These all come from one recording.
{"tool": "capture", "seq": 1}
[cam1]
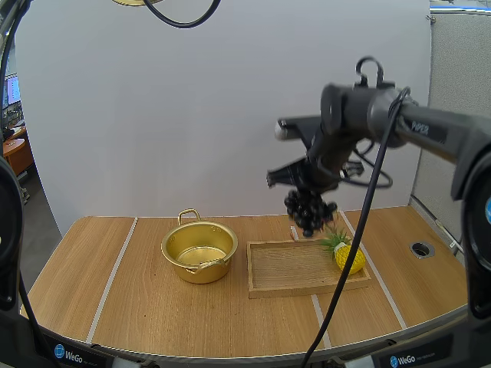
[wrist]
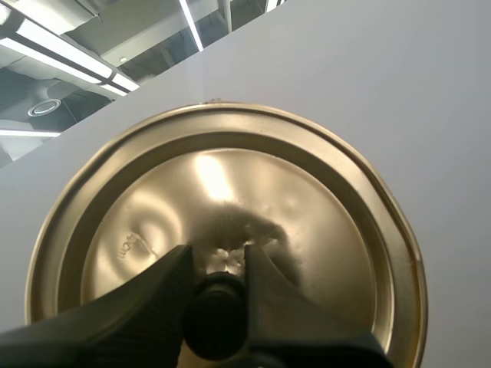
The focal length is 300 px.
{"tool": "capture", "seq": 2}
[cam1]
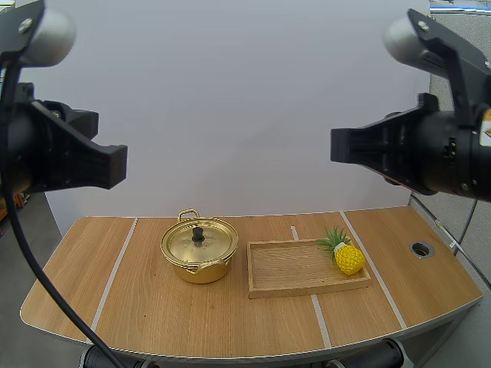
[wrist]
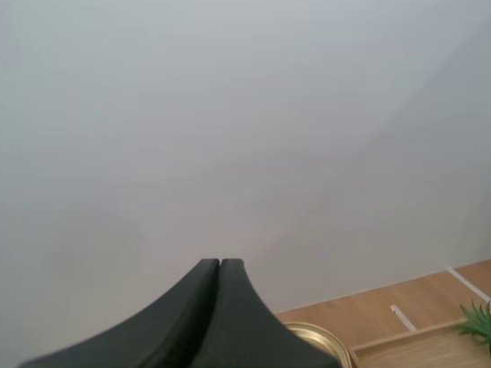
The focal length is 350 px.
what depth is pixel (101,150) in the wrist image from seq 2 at Pixel (101,150) in the wrist image from seq 2 appears at a camera distance of 527 millimetres.
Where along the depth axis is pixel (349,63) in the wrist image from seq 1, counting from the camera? The estimated depth of pixel (349,63) in the wrist image from seq 1 from the camera is 358 millimetres.
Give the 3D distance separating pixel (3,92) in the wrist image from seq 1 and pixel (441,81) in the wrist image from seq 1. Measured point to point, pixel (3,92) in the wrist image from seq 1 and pixel (441,81) in the wrist image from seq 1 are 967 millimetres apart.
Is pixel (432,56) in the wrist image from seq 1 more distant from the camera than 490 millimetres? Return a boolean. False
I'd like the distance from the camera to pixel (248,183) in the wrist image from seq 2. Measured from the camera, pixel (248,183) in the wrist image from seq 2 is 595 millimetres away.
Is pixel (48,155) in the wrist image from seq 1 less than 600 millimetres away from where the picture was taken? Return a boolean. True
